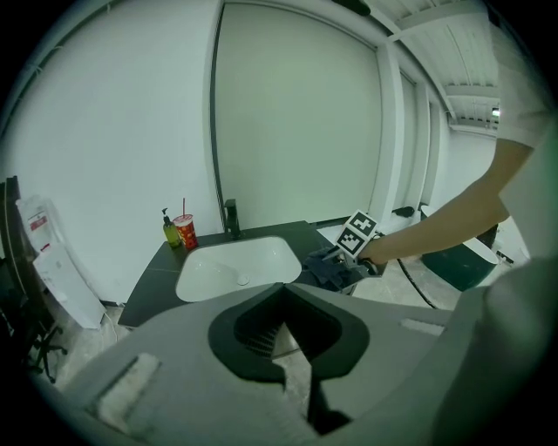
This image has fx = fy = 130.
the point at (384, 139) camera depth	98.1 centimetres
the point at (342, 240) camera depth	29.5 centimetres
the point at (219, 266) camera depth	51.3 centimetres
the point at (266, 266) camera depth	53.1 centimetres
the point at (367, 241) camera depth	24.7 centimetres
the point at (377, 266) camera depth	28.5 centimetres
